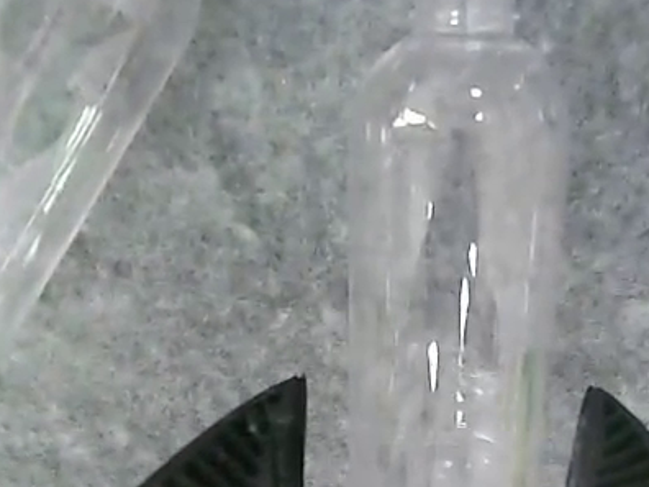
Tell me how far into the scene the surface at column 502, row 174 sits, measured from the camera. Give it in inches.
6.5in
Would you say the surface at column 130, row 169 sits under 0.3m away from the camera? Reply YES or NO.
YES
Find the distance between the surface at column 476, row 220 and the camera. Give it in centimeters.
16.8cm
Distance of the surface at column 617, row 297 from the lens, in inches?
6.7in
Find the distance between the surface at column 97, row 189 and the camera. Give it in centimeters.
17.0cm
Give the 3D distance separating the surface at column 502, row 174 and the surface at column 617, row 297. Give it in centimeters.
4.2cm
